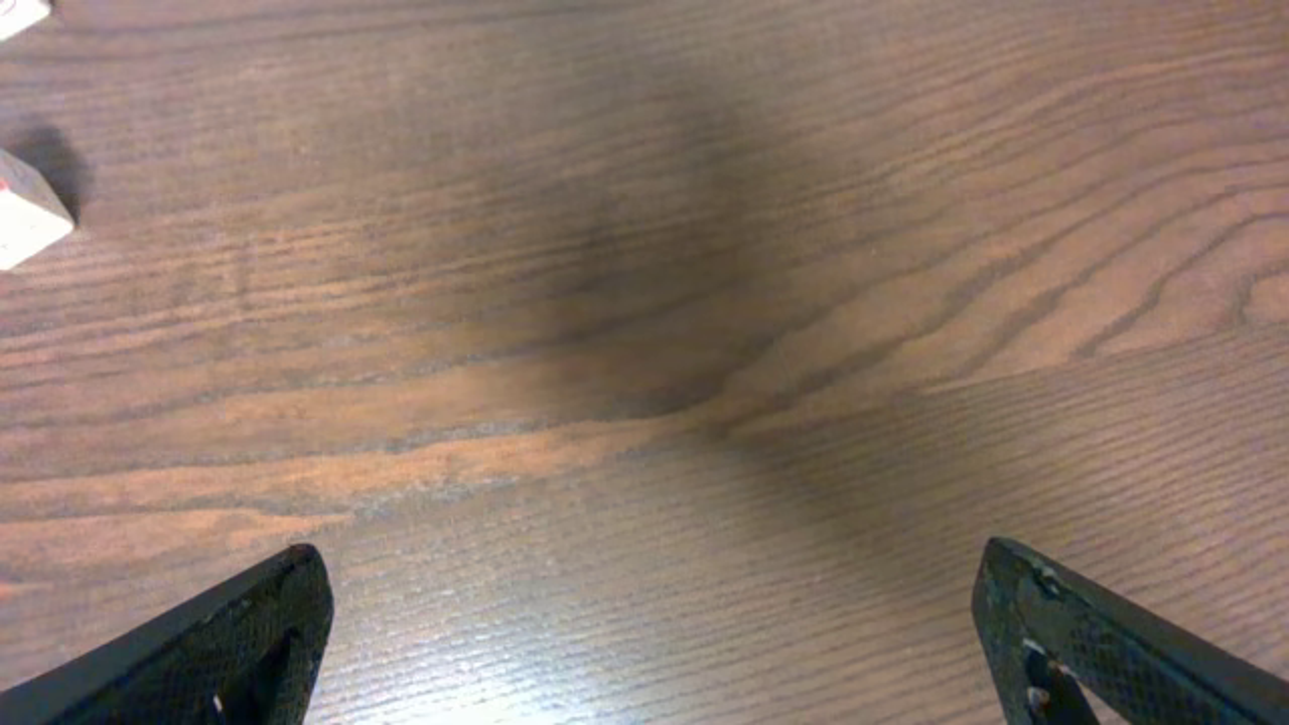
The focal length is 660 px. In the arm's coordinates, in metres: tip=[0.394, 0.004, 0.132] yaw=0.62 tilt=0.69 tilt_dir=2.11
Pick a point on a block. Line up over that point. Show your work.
Block: at (37, 224)
Where the gripper would land: (614, 561)
Offset right in the picture ≈ -0.208 m
Offset up in the picture ≈ 0.114 m
Picture right, in the arm's axes = (cos(yaw), sin(yaw)) = (cos(0.62), sin(0.62)) = (0.814, 0.581)
Picture up, in the arm's axes = (-sin(yaw), cos(yaw)) = (-0.581, 0.814)
Move = offset right × picture right + offset up × picture up = -0.208 × (0.814, 0.581) + 0.114 × (-0.581, 0.814) = (-0.236, -0.028) m
Target = tip + move = (0.394, 0.004) + (-0.236, -0.028) = (0.158, -0.024) m
Distance to move = √((-0.236)² + (-0.028)²) = 0.238 m
Lined up before the move (within 0.02 m)? 0.238 ≥ 0.02, so no
